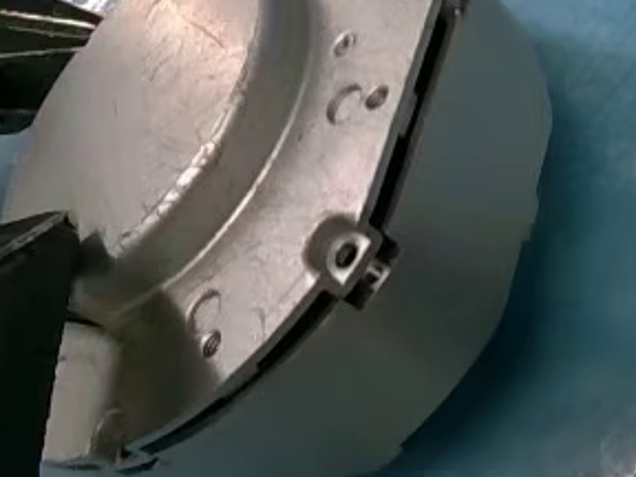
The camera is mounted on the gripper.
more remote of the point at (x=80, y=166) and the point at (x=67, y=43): point at (x=67, y=43)
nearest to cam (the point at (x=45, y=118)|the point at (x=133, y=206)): point at (x=133, y=206)
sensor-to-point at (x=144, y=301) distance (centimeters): 10
